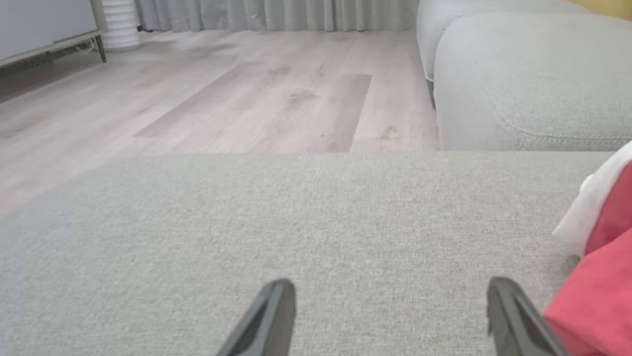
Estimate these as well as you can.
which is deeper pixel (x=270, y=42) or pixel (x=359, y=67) Farther: pixel (x=270, y=42)
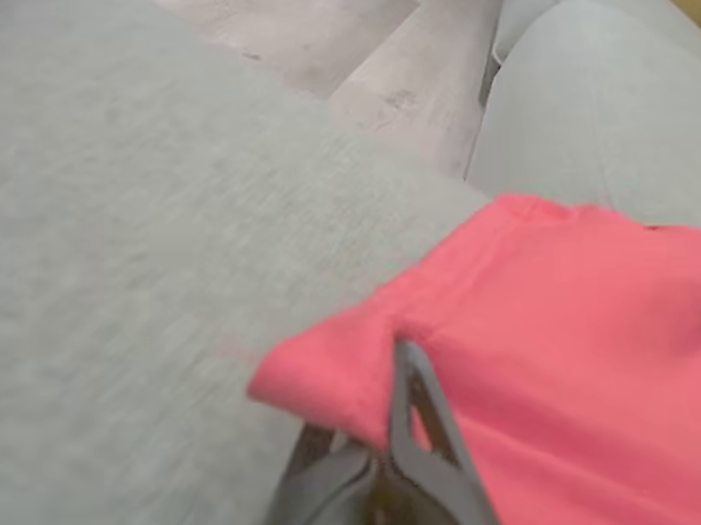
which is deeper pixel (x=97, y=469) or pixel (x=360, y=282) Farther: pixel (x=360, y=282)
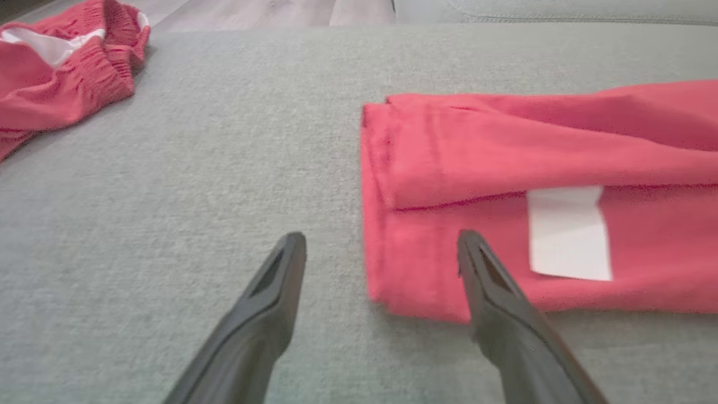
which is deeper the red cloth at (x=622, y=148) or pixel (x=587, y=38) Farther: pixel (x=587, y=38)
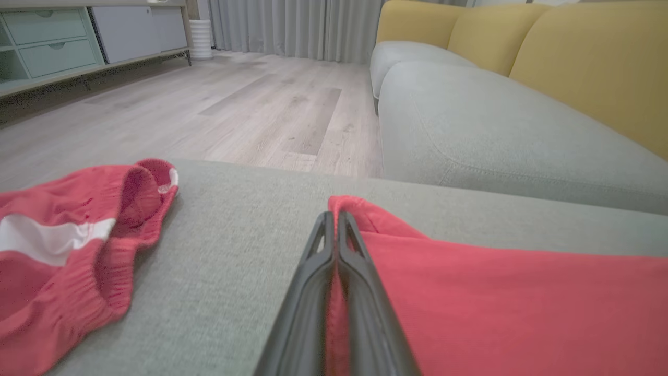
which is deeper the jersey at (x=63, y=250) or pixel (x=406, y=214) Farther: pixel (x=406, y=214)
